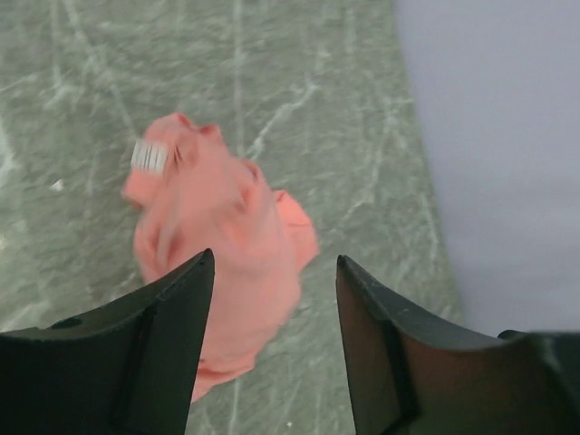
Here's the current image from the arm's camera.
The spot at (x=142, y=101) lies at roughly 38.7 centimetres from the camera.
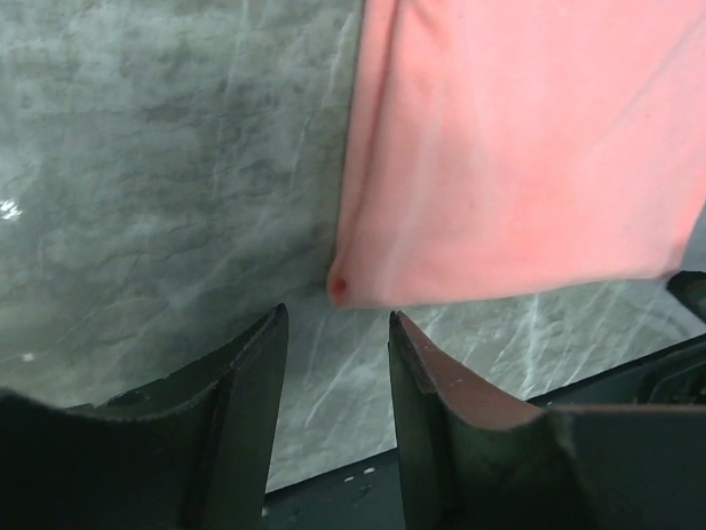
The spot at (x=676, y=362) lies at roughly 35.2 centimetres from the camera.
